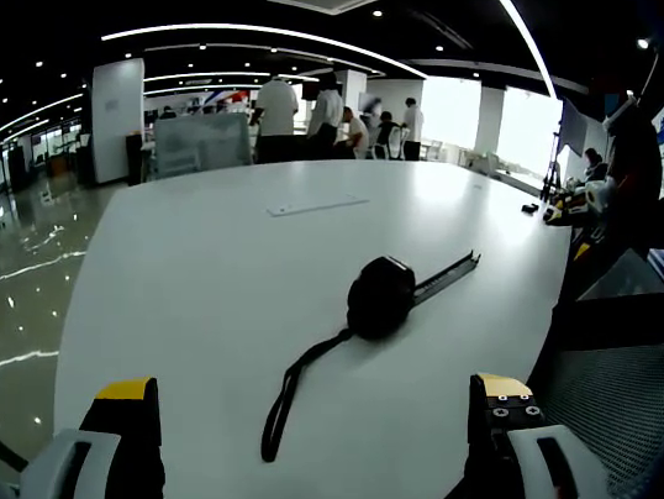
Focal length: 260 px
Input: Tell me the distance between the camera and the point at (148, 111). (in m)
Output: 4.61
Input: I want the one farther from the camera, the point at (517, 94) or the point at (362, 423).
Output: point at (517, 94)
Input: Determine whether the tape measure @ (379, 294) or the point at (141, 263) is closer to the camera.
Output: tape measure @ (379, 294)
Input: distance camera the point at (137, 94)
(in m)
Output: 3.31
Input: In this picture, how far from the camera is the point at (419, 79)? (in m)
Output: 5.44
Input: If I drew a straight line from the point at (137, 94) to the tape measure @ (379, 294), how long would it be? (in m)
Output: 5.71
